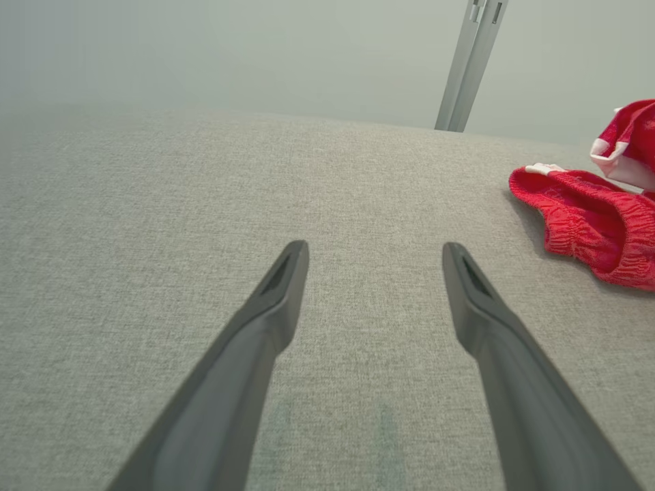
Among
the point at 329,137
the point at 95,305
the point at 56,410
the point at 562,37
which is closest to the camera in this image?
the point at 56,410

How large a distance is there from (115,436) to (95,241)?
12.4 centimetres

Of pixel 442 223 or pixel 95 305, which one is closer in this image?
pixel 95 305

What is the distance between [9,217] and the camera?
234mm

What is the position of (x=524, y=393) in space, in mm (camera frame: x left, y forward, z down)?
(-37, 58, 28)

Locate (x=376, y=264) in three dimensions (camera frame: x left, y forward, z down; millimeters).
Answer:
(-34, 213, 12)

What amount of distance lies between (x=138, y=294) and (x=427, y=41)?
65.4cm

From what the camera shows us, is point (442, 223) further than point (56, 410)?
Yes

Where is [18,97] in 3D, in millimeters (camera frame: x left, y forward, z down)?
(641, 708, -306)

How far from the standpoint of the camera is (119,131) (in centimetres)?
33.6

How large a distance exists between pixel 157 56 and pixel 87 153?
1.507 ft

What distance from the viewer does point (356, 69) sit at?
2.092 feet

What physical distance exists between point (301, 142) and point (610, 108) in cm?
76.0

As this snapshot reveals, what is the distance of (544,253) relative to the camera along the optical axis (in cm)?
22.8

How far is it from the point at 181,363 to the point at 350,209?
150 mm

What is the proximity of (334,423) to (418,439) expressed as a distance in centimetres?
3.8

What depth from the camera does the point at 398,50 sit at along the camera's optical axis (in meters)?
0.61

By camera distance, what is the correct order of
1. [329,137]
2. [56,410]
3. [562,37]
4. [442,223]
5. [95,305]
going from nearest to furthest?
[56,410]
[95,305]
[442,223]
[329,137]
[562,37]

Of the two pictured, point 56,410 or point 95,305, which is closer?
point 56,410

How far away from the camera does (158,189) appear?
0.26 meters

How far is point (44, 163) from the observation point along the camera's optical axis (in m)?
0.29

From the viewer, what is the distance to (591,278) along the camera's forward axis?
8.40 inches

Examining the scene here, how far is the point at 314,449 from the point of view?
144 millimetres
